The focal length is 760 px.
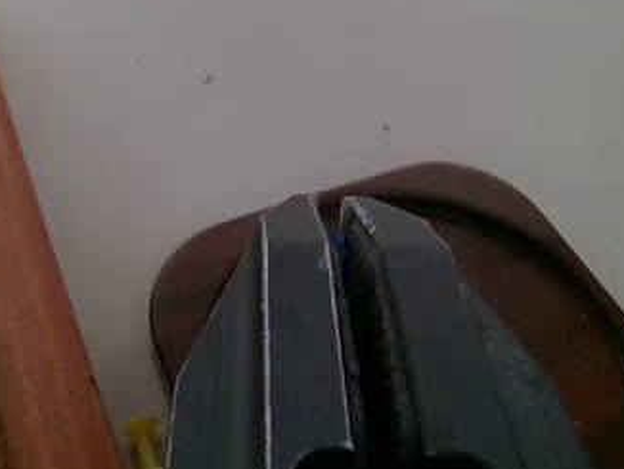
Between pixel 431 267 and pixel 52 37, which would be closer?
pixel 431 267

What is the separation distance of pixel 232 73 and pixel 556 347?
0.107m

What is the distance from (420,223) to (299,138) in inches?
4.39

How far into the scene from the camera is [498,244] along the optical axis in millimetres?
173

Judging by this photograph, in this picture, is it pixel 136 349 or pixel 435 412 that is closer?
pixel 435 412

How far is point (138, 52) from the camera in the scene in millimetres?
204

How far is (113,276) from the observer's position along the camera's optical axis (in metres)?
0.159

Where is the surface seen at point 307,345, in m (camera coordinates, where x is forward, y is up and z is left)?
(0.067, -0.010, 0.001)

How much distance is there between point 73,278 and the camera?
15.7 centimetres

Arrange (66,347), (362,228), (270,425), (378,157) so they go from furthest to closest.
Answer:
(378,157), (66,347), (362,228), (270,425)

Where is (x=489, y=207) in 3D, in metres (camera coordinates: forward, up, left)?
(0.177, 0.006, -0.039)

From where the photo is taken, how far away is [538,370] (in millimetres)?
70

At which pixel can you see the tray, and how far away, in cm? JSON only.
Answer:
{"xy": [605, 370], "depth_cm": 15.8}

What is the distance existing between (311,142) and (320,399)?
13.7 centimetres

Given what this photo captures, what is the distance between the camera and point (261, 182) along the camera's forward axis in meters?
0.183

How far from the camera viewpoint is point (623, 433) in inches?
5.86

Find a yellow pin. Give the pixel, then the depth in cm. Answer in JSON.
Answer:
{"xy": [142, 452], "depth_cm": 13.3}

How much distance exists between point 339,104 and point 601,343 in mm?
88

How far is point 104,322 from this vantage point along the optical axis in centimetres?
15.2
